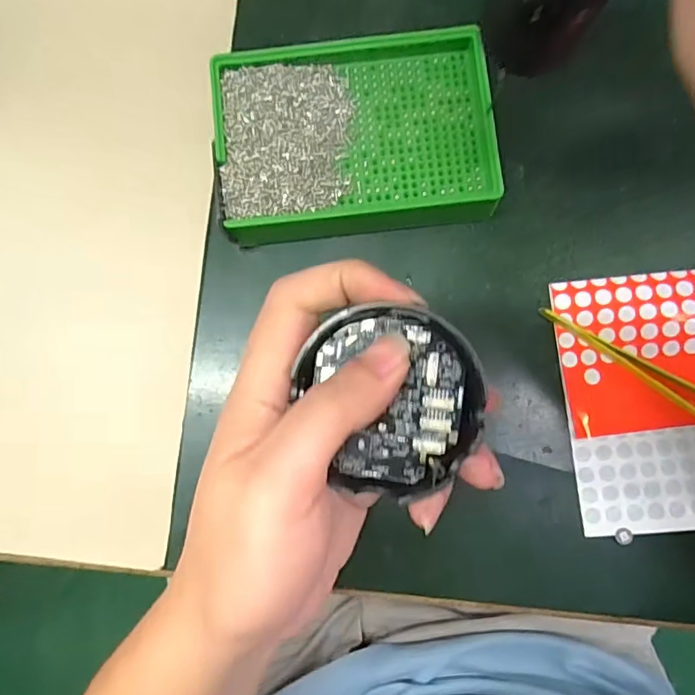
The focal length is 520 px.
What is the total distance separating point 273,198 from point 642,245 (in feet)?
0.620

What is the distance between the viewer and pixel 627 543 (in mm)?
258

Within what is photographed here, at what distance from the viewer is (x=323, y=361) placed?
200 millimetres

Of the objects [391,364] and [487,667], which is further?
[487,667]

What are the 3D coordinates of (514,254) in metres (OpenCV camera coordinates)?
(0.088, -0.049, 0.277)

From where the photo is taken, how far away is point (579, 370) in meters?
0.268

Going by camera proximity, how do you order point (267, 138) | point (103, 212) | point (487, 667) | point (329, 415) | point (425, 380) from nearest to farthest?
point (329, 415) < point (425, 380) < point (267, 138) < point (487, 667) < point (103, 212)

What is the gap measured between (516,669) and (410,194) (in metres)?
0.308

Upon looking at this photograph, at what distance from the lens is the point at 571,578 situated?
260 millimetres

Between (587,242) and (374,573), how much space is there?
0.665 feet

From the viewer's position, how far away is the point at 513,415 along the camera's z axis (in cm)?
26.8

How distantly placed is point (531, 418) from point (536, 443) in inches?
0.51

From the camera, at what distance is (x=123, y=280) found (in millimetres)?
403

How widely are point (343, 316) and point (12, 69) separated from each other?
0.289 m

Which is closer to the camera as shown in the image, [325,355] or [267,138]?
[325,355]

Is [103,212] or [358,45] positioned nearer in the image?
[358,45]

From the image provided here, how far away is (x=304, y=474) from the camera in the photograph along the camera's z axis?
0.168 meters

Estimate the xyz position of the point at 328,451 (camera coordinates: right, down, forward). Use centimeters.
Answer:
(-0.6, 3.4, 17.3)

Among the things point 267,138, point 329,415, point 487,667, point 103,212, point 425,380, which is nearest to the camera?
point 329,415

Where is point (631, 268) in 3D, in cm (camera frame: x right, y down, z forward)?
(14.6, -4.1, 27.0)

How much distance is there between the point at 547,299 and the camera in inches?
10.74

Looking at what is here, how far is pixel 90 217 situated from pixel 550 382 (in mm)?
337

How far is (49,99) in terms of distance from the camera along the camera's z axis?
0.340m
